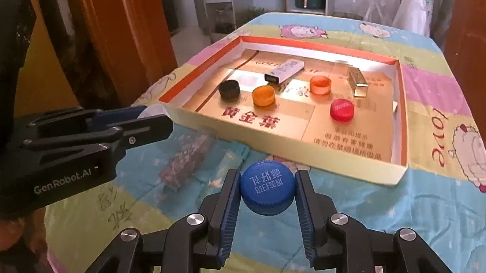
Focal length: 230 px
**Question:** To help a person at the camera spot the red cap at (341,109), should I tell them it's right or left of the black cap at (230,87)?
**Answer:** right

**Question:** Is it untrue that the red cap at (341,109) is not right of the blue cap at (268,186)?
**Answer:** yes

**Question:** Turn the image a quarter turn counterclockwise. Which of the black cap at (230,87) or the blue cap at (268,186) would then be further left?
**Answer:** the black cap

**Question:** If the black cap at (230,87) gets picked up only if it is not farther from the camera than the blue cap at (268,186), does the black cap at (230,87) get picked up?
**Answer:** no

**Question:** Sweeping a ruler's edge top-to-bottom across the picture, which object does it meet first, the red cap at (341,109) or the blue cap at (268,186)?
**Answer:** the red cap

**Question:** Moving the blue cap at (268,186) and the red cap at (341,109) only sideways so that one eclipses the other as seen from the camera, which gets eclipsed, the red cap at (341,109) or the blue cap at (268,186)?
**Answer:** the red cap

